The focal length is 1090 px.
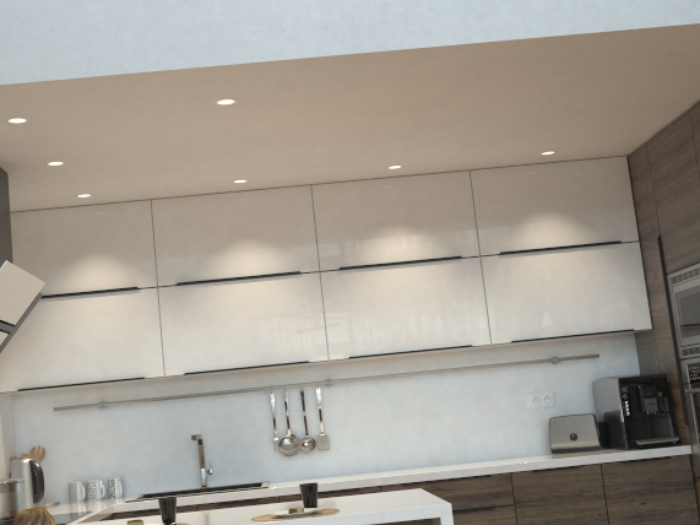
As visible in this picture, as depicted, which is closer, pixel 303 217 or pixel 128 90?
pixel 128 90

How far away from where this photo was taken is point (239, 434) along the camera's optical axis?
5.93 metres

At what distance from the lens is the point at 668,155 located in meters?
5.36

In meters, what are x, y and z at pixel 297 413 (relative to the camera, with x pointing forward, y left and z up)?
(5.96, 0.29, -0.83)

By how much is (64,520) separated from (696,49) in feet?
10.2

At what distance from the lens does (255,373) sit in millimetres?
5981

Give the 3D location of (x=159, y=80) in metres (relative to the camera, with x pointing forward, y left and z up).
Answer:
(3.83, 0.67, 0.65)

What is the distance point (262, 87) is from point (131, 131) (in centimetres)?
71

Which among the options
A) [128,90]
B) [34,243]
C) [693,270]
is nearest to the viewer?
[128,90]

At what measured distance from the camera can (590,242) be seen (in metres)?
5.87

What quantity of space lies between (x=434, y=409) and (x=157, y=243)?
5.78 ft

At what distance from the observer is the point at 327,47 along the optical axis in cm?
378

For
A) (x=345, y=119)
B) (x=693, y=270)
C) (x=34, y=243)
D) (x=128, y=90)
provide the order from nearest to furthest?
1. (x=128, y=90)
2. (x=345, y=119)
3. (x=693, y=270)
4. (x=34, y=243)

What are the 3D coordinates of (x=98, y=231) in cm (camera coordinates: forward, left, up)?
(572, 133, 17)

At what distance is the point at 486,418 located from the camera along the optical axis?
6.02m

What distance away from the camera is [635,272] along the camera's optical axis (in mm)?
5865

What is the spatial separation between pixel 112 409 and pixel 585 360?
262 cm

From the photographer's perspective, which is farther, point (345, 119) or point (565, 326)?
point (565, 326)

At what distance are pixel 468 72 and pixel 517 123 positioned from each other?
0.91 m

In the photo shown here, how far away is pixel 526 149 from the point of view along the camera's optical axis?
554 centimetres

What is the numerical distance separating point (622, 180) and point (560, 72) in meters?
1.80

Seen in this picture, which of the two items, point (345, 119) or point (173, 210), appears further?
point (173, 210)

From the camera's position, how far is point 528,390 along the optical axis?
239 inches
